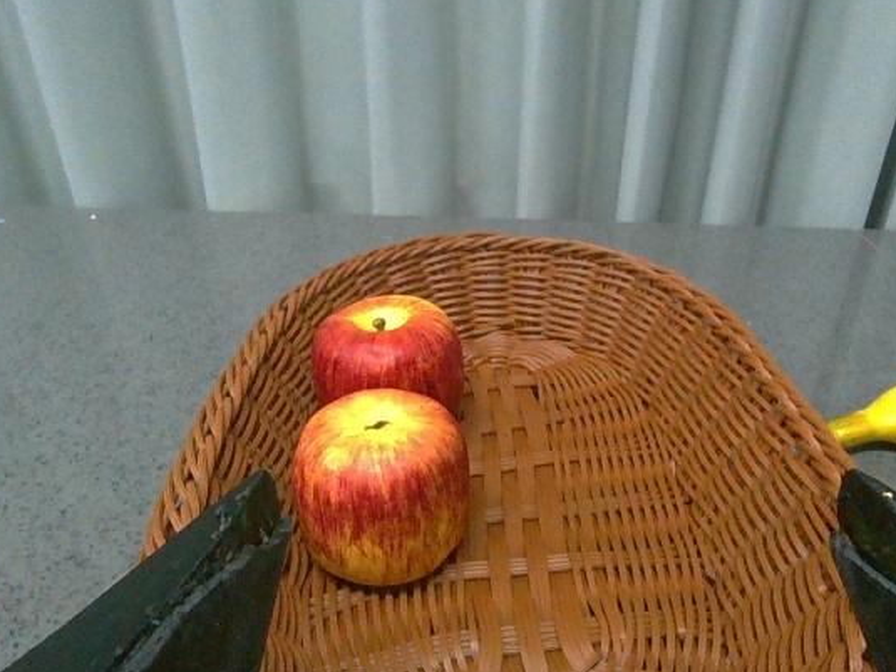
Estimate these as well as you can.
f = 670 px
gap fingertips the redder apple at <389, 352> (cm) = 19.3
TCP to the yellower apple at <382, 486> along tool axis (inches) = 3.7
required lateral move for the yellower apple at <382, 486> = left
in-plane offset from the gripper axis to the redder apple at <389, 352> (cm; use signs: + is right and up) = (-5.0, -7.9)
